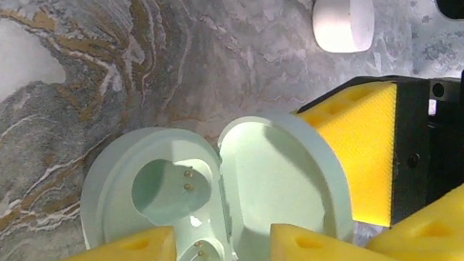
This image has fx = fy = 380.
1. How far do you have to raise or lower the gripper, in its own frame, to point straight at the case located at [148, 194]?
Up by 6 millimetres.
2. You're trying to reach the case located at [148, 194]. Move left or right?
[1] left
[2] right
1
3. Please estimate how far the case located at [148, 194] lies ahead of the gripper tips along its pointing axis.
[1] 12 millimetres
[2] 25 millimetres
1
